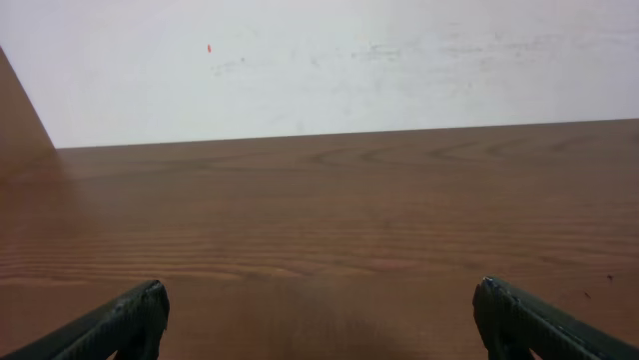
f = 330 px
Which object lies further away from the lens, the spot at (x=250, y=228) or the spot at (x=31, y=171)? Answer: The spot at (x=31, y=171)
